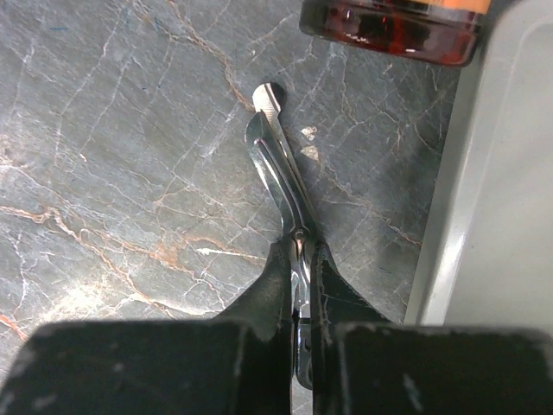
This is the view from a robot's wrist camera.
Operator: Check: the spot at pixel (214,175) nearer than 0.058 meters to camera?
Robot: no
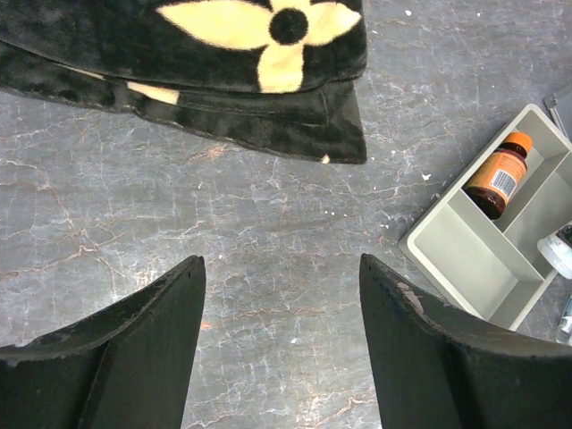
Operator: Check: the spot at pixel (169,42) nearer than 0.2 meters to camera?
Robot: no
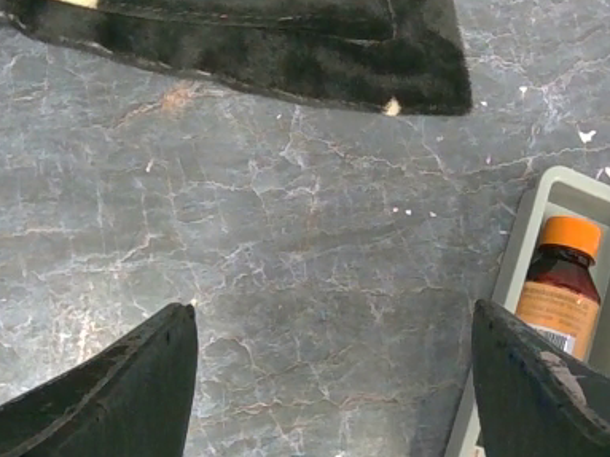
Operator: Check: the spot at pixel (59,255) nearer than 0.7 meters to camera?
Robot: yes
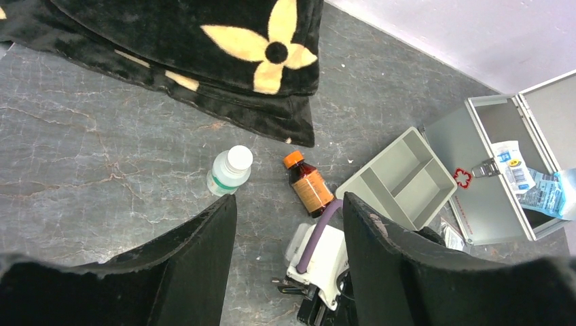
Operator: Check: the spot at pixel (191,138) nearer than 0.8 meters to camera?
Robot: yes
